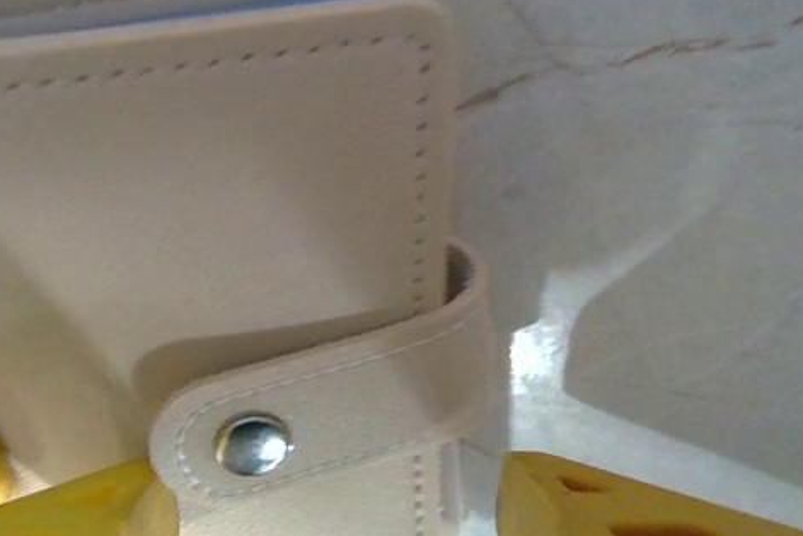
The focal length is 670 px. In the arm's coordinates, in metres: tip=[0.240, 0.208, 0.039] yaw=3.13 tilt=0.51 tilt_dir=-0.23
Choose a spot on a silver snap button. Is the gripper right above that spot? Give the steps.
Silver snap button: pixel (253, 442)
Going straight down, the gripper lands at: (347, 478)
Gap right in the image ≈ -0.006 m
Gap up in the image ≈ 0.013 m
Image right, in the arm's axes = (cos(yaw), sin(yaw)) = (cos(3.13), sin(3.13)) = (-1.000, 0.012)
Image up, in the arm's axes = (-sin(yaw), cos(yaw)) = (-0.012, -1.000)
Move = gap right * image right + gap up * image up = -0.006 * (-1.000, 0.012) + 0.013 * (-0.012, -1.000) = (0.006, -0.013) m
Goal = tip + move = (0.240, 0.208) + (0.006, -0.013) = (0.246, 0.195) m
Length of the move = sqrt(0.006^2 + (-0.013)^2) = 0.014 m
Lined up (within 0.02 m)? 0.014 < 0.02, so yes
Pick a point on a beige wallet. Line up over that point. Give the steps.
Beige wallet: pixel (123, 215)
Going straight down, the gripper lands at: (347, 478)
Gap right in the image ≈ -0.018 m
Gap up in the image ≈ 0.042 m
Image right, in the arm's axes = (cos(yaw), sin(yaw)) = (cos(3.13), sin(3.13)) = (-1.000, 0.012)
Image up, in the arm's axes = (-sin(yaw), cos(yaw)) = (-0.012, -1.000)
Move = gap right * image right + gap up * image up = -0.018 * (-1.000, 0.012) + 0.042 * (-0.012, -1.000) = (0.017, -0.042) m
Goal = tip + move = (0.240, 0.208) + (0.017, -0.042) = (0.257, 0.166) m
Length of the move = sqrt(0.017^2 + (-0.042)^2) = 0.045 m
Already lined up (within 0.02 m)? 0.045 >= 0.02, so no
